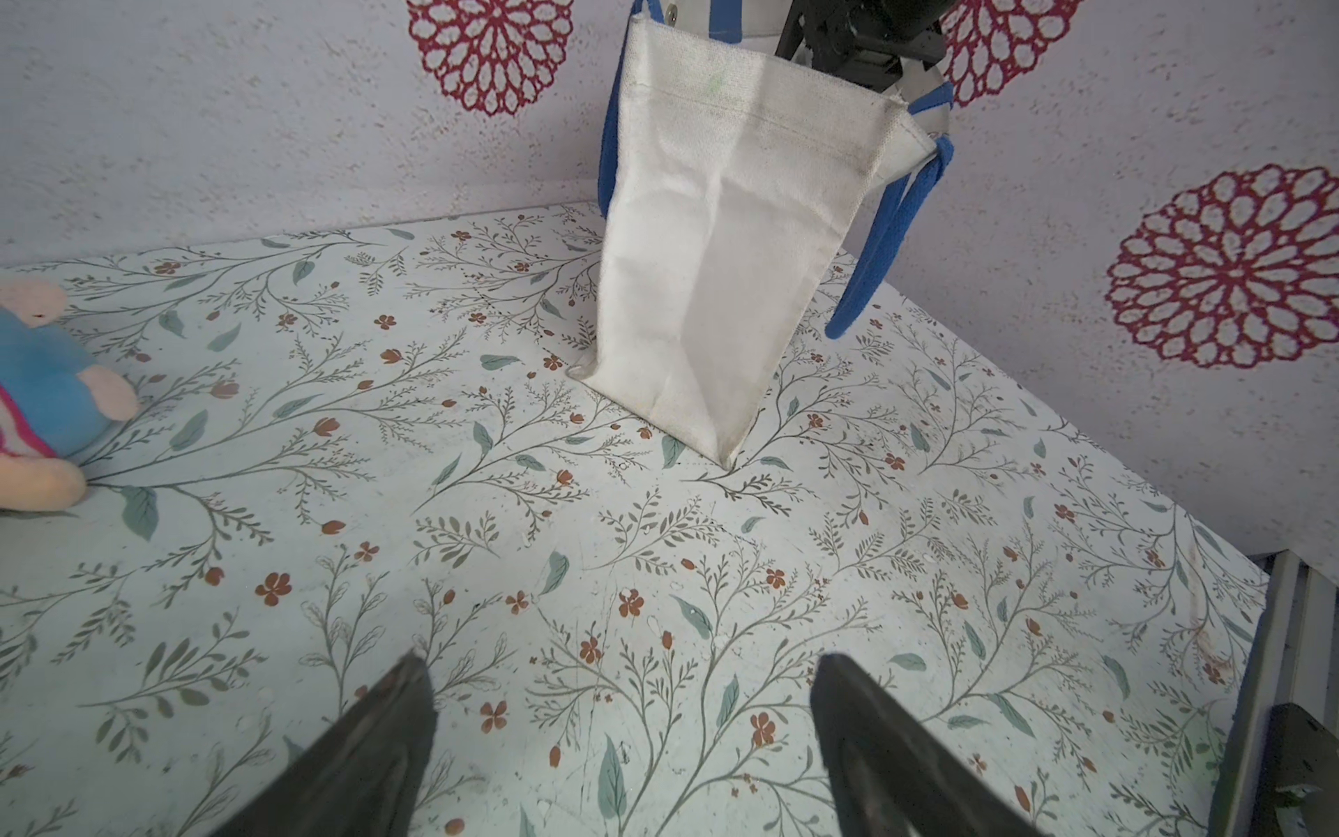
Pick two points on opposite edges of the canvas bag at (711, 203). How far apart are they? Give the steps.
Actual size ≈ 23.2 cm
Edge pixels: (599, 391), (795, 64)
Size in the image = sqrt((795 - 599)^2 + (391 - 64)^2) = 381 px
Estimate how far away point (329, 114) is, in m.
0.420
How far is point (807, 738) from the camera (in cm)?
25.8
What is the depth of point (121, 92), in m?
0.343
